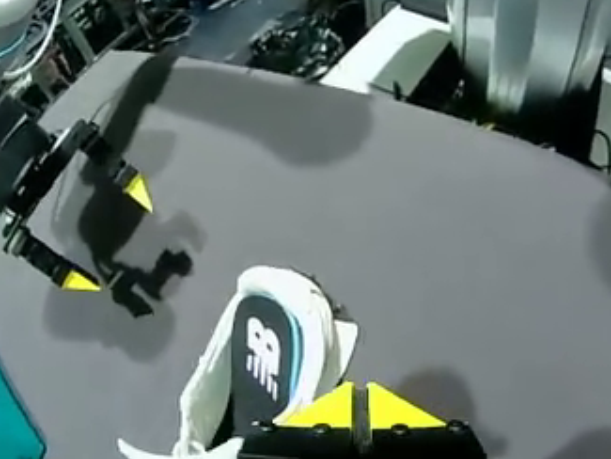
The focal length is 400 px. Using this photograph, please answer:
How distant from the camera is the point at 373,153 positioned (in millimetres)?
456

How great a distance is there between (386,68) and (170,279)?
70.3 cm

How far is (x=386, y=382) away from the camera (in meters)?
0.320

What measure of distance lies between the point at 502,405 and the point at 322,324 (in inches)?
6.72

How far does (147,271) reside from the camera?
450 millimetres

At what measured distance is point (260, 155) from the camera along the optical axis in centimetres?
50.0

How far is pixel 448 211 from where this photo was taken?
0.391 m

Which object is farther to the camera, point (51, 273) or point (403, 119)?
point (403, 119)

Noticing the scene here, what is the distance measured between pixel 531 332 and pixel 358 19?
5.443 feet

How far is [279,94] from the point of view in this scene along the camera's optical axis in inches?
21.87

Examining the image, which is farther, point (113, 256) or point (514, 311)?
point (113, 256)

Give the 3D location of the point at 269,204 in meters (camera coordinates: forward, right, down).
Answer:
(0.454, -0.041, -0.029)

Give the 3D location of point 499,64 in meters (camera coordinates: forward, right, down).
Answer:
(0.640, 0.351, -0.317)

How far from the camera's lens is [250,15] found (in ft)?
7.540

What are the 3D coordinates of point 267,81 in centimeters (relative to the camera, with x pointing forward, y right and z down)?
(58.0, -6.3, -22.4)

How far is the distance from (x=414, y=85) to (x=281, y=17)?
1.698 m

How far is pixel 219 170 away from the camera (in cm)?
50.4

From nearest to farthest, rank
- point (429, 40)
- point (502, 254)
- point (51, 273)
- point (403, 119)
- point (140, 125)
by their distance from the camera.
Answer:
point (51, 273) < point (502, 254) < point (403, 119) < point (140, 125) < point (429, 40)

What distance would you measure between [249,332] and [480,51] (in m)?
0.715

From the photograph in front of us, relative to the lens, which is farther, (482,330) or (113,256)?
(113,256)

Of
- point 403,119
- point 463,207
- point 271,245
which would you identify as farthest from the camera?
point 403,119

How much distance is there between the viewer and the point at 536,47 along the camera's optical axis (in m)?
0.563

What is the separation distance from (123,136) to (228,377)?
1.572ft
